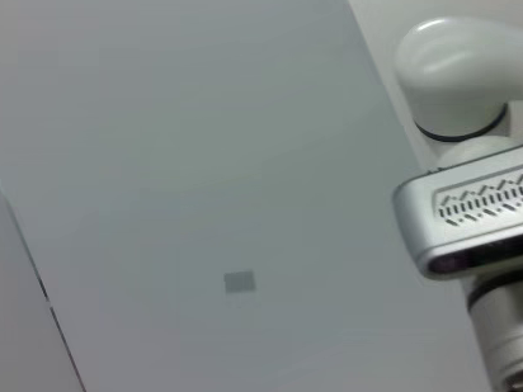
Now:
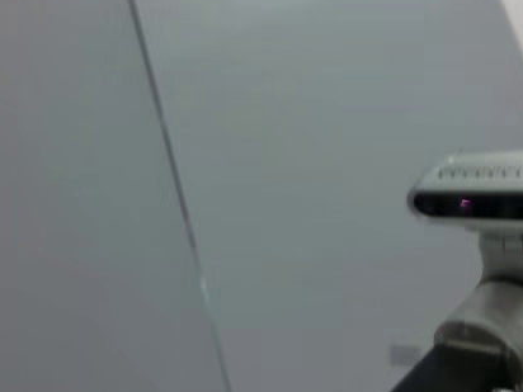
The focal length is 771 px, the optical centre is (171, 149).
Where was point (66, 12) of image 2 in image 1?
out of view
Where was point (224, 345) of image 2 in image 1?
[50, 306]
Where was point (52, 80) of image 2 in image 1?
out of view
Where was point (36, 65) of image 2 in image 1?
out of view
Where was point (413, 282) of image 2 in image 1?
[236, 211]
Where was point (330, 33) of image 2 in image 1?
out of view
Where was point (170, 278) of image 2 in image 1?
out of view
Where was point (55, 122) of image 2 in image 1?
out of view
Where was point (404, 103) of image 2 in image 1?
[208, 26]
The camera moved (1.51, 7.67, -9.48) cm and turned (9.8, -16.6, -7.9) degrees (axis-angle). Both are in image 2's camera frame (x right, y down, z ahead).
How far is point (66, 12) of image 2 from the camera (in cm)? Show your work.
Same point in image 1: out of view, so can't triangulate
Estimated depth ≈ 87.1 cm
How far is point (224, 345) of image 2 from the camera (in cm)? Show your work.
Same point in image 1: (50, 306)
Lens distortion: small
Corrected for the turn = (50, 306) rotated by (-9.8, 16.6, 7.9) degrees = (244, 445)
Parallax in y = 445 - 345 = 100 px
Pixels from centre = 445 - 149 = 296 px
Depth = (focal length · move down - pixels from centre · move ahead) / parallax = (771 · 7.67 - 296 · (-9.48)) / 100 = (5913.57 - (-2806.08)) / 100 = 8719.65 / 100 = 87.2 cm
